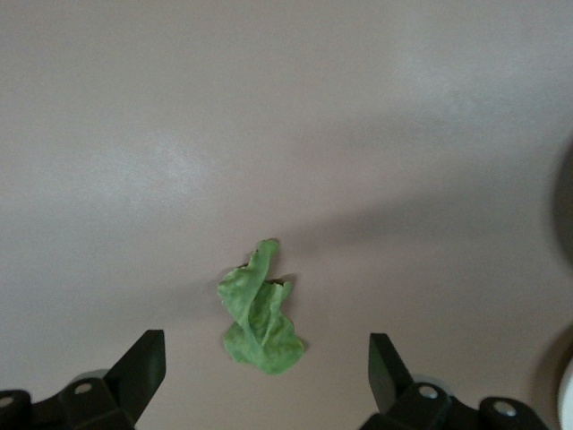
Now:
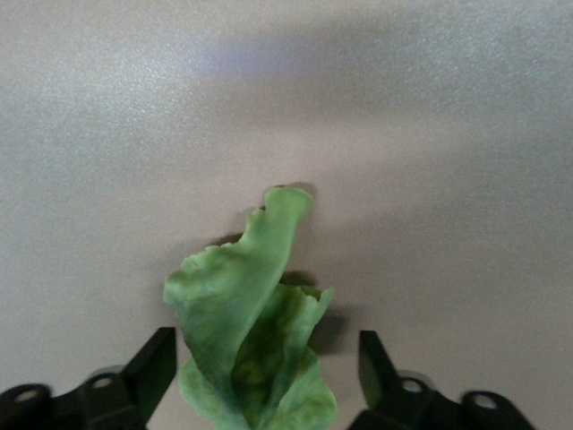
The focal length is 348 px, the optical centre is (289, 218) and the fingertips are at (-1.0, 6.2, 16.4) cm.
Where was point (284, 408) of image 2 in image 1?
[275, 343]
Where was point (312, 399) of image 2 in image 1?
[289, 343]
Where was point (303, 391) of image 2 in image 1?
[284, 339]
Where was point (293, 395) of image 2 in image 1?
[279, 339]
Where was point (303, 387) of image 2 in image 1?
[284, 337]
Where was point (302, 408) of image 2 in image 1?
[284, 345]
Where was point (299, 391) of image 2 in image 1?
[282, 338]
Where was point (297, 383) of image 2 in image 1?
[281, 334]
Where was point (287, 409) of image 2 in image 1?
[277, 344]
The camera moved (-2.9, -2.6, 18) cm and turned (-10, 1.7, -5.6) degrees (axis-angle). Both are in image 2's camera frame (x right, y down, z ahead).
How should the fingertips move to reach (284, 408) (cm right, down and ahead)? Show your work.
In image 1: (275, 343)
Lens distortion: small
With the camera's turn undone = (275, 343) rotated by (10, -1.7, 5.6) degrees = (257, 276)
Disparity in y = 276 − 408 = -132 px
Pixels from centre = 276 − 218 = 58 px
Depth = (focal length × move down − pixels from centre × move ahead) ÷ disparity = (348 × (-2.6) − 58 × 18) ÷ (-132) = (-904.8 − 1044) ÷ (-132) = -1948.8 ÷ (-132) = 14.8 cm
Right of the camera = (x − centre x) × depth ÷ focal length = (284 − 289) × 14.8 ÷ 348 = -0.2 cm
Down from the camera = (y − centre y) × depth ÷ focal length = (408 − 218) × 14.8 ÷ 348 = 8.1 cm
Offset = (right, down, depth) − fingertips = (-0.2, 8.1, 14.8) − (-1.0, 6.2, 16.4) = (0.8, 1.9, -1.6) cm
Between the fingers? maybe
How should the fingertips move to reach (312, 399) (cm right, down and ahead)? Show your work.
In image 1: (289, 343)
Lens distortion: small
With the camera's turn undone = (289, 343) rotated by (10, -1.7, 5.6) degrees = (270, 277)
Disparity in y = 277 − 399 = -122 px
Pixels from centre = 277 − 218 = 59 px
Depth = (focal length × move down − pixels from centre × move ahead) ÷ disparity = (348 × (-2.6) − 59 × 18) ÷ (-122) = (-904.8 − 1062) ÷ (-122) = -1966.8 ÷ (-122) = 16.1 cm
Right of the camera = (x − centre x) × depth ÷ focal length = (312 − 289) × 16.1 ÷ 348 = 1.1 cm
Down from the camera = (y − centre y) × depth ÷ focal length = (399 − 218) × 16.1 ÷ 348 = 8.4 cm
Offset = (right, down, depth) − fingertips = (1.1, 8.4, 16.1) − (-1.0, 6.2, 16.4) = (2.1, 2.2, -0.3) cm
Between the fingers? no
